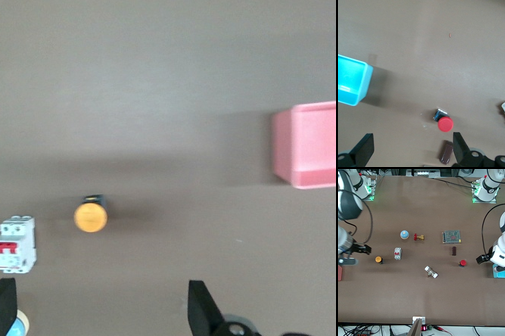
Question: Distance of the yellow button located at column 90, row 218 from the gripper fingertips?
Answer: That's about 224 millimeters.

